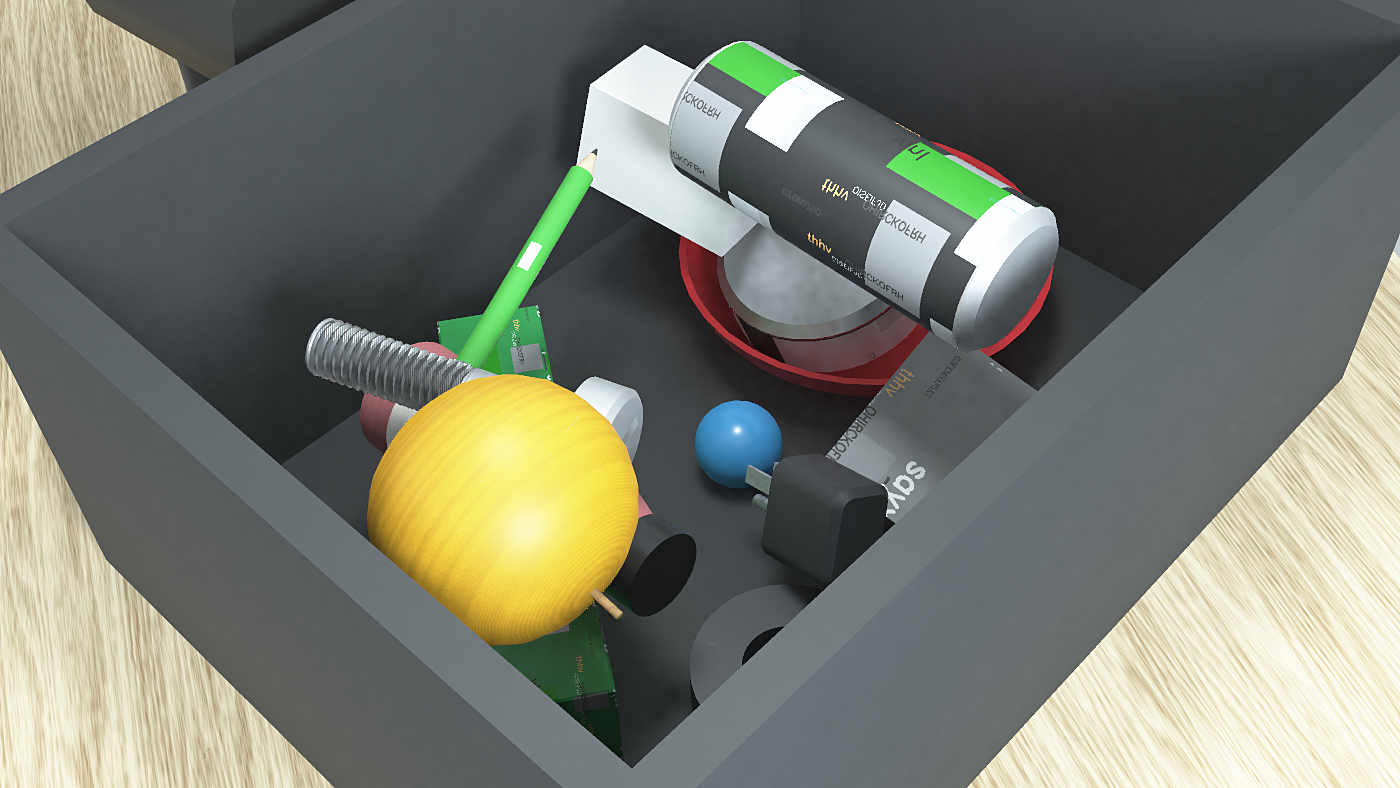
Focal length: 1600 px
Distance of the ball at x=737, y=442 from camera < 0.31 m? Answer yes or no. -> no
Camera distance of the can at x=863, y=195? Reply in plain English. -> The z-distance from the camera to the can at x=863, y=195 is 0.513 m.
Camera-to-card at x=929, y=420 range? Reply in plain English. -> Seen from the camera, the card at x=929, y=420 lies at a depth of 0.595 m.
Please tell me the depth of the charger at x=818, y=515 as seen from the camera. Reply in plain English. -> The distance between the lens and the charger at x=818, y=515 is 0.540 m.
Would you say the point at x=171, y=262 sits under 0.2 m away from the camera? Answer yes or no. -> no
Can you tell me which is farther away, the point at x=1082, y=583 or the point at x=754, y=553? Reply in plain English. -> Looking at the point at x=1082, y=583 and the point at x=754, y=553, the one further back is the point at x=754, y=553.
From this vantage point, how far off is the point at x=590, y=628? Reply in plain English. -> By my estimate, the point at x=590, y=628 is 0.529 m from the camera.
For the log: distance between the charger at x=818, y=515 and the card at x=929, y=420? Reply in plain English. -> The distance from the charger at x=818, y=515 to the card at x=929, y=420 is 0.078 m.
